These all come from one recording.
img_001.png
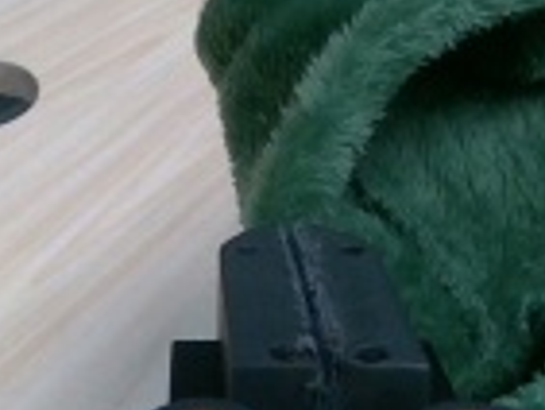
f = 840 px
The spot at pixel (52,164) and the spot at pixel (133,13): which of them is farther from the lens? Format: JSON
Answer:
{"estimate": "spot at pixel (133,13)"}
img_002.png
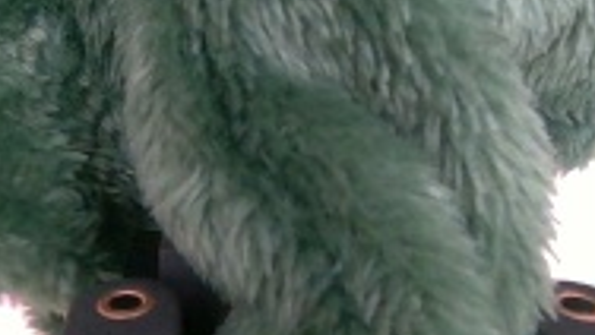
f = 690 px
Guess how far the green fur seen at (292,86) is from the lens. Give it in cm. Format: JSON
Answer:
{"estimate_cm": 7.4}
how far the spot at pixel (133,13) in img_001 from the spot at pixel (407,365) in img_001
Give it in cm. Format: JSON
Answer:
{"estimate_cm": 34.5}
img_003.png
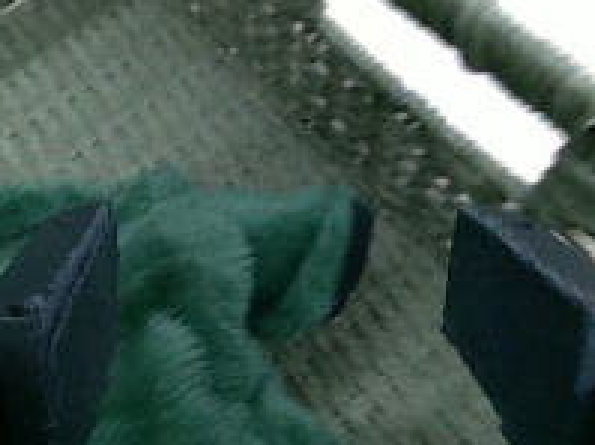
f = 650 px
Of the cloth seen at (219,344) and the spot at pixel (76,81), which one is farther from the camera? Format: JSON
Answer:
{"estimate": "spot at pixel (76,81)"}
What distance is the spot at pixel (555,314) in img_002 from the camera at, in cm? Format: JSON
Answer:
{"estimate_cm": 7.7}
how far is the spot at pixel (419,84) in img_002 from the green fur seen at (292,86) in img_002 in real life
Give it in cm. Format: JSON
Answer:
{"estimate_cm": 1.3}
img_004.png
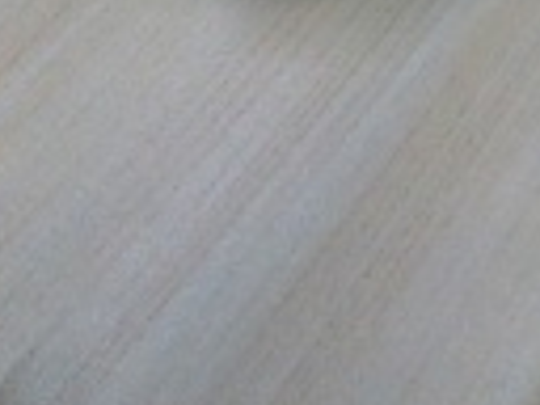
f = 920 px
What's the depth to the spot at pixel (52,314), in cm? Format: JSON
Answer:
{"estimate_cm": 11.1}
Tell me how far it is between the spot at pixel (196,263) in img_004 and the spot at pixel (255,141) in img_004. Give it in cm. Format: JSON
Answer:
{"estimate_cm": 2.1}
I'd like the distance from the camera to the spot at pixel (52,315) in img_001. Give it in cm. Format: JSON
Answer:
{"estimate_cm": 26.2}
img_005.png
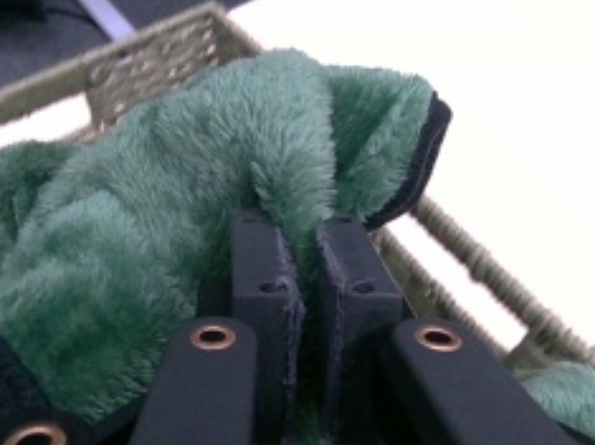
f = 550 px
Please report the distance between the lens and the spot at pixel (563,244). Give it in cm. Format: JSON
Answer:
{"estimate_cm": 36.4}
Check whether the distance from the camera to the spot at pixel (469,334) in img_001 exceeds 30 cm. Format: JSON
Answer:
{"estimate": false}
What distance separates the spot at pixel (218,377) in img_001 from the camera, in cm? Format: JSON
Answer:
{"estimate_cm": 9.2}
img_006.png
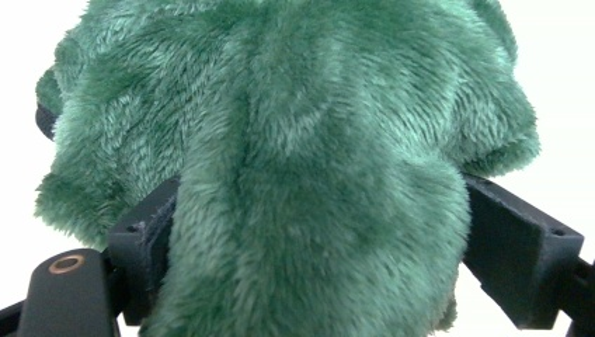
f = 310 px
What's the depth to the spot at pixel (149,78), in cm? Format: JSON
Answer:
{"estimate_cm": 7.6}
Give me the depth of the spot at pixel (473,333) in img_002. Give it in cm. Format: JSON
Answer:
{"estimate_cm": 6.6}
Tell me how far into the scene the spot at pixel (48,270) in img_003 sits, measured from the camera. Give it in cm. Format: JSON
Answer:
{"estimate_cm": 7.8}
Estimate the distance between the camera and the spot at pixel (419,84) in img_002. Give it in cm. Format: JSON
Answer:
{"estimate_cm": 7.1}
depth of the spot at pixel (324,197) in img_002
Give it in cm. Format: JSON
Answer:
{"estimate_cm": 6.9}
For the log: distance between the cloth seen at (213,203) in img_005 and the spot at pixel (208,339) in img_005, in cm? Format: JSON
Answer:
{"estimate_cm": 4.4}
